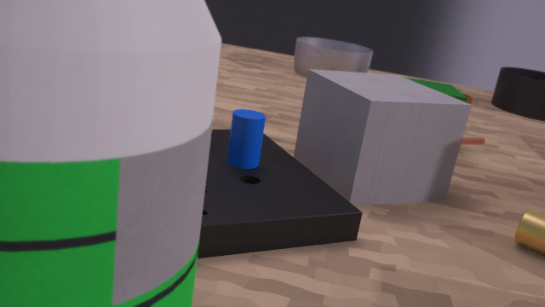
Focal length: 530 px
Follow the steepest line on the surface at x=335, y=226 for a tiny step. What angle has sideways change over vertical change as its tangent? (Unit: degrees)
0 degrees.
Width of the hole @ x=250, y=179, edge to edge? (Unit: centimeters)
1.1 cm.
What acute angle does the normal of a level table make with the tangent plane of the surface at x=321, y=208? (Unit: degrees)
90 degrees.
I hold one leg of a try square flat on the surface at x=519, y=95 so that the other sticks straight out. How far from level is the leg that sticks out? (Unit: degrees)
0 degrees.
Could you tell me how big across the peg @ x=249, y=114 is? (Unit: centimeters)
1.8 cm.
